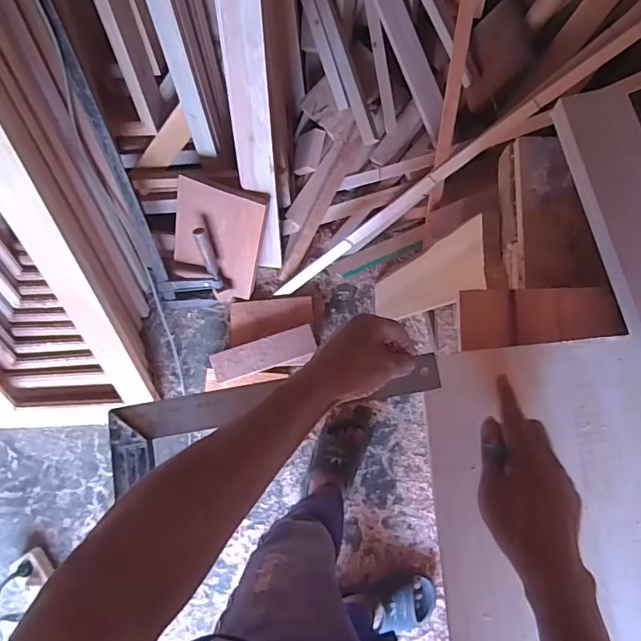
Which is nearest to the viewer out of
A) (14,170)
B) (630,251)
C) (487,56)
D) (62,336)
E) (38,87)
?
(630,251)

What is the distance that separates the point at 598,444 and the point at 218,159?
98.3cm

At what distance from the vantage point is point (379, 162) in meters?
1.19

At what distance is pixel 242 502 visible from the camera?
38.8 centimetres

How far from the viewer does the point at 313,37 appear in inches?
44.86

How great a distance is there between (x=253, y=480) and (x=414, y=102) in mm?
1047

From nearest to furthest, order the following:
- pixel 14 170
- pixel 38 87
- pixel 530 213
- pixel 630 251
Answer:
pixel 630 251, pixel 530 213, pixel 14 170, pixel 38 87

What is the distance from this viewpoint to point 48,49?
898 mm

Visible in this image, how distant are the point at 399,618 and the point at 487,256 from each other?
0.87 m

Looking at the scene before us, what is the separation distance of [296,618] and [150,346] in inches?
35.60

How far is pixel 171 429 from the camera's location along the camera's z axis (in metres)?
0.54

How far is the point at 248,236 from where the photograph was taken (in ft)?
3.79

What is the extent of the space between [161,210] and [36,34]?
0.46 m

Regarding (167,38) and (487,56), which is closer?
(167,38)

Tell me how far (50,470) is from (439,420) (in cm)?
111.6

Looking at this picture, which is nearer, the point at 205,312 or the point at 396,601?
the point at 396,601

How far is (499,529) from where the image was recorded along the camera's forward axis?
0.39m

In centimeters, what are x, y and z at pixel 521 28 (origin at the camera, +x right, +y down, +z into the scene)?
(44.4, -64.4, 103.4)

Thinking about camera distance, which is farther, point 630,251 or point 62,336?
point 62,336

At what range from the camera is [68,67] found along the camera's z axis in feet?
2.86

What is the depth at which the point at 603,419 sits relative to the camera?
0.50 meters

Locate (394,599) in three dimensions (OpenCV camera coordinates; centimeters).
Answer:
(17.3, 63.8, 114.1)

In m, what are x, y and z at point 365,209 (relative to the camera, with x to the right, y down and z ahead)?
(0.118, -0.288, 1.265)
